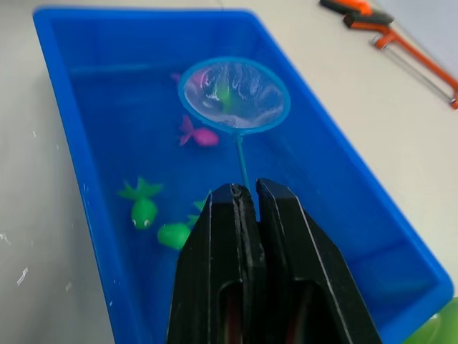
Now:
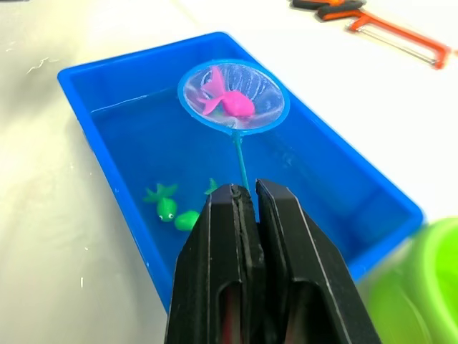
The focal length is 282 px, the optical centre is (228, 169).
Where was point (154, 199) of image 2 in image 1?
[132, 196]
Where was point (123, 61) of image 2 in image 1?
[124, 17]
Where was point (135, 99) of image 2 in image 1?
[130, 68]
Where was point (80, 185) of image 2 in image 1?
[40, 160]
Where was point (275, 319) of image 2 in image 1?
on the gripper
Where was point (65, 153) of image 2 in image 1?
[29, 115]
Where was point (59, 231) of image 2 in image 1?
[0, 214]
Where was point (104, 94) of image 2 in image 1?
[92, 54]
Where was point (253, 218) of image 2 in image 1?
on the gripper
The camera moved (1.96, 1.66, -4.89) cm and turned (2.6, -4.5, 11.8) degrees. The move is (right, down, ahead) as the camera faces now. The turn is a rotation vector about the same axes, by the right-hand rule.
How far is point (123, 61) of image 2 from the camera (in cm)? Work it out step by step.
Match in image 1: (124, 17)
Lens distortion: small
Corrected for the turn = (124, 17) rotated by (-2.6, 4.5, -11.8) degrees = (124, 58)
Parallax in y = 58 - 61 = -3 px, too small to triangulate
Estimated depth ≈ 28.9 cm
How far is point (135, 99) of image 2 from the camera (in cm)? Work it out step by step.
Match in image 1: (130, 68)
Lens distortion: small
Corrected for the turn = (130, 68) rotated by (-2.6, 4.5, -11.8) degrees = (139, 103)
Parallax in x = 139 - 135 = 4 px, too small to triangulate
Estimated depth ≈ 32.8 cm
